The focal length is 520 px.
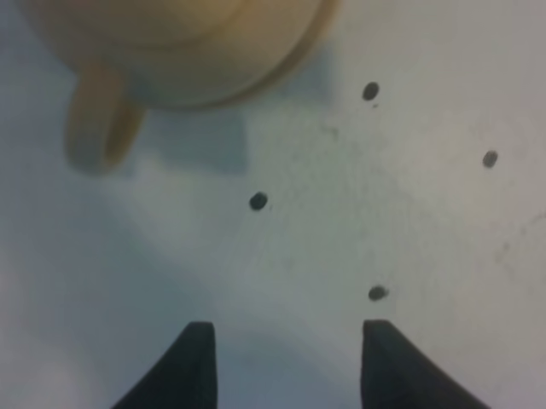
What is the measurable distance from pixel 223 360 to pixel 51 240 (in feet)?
0.30

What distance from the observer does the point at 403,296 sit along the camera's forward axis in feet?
0.74

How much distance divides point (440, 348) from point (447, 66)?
0.408 feet

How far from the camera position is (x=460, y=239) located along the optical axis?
0.706 ft

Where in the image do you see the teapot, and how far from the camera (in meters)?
[171, 34], 0.127 meters

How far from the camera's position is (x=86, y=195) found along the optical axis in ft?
0.68

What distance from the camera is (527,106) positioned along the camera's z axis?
195 mm

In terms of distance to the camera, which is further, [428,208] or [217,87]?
[428,208]

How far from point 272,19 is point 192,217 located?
100 millimetres

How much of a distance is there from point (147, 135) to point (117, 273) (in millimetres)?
63

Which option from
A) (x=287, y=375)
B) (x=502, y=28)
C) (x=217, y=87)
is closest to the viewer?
(x=217, y=87)

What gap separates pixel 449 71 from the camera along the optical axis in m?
0.19

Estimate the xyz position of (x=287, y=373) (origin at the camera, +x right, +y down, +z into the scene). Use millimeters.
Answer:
(7, 79, 240)

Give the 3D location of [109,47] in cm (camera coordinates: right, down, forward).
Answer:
(-4.0, -3.8, 12.9)

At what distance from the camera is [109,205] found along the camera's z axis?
20.9 cm

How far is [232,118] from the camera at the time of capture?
0.20 m

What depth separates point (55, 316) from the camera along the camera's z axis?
8.98 inches
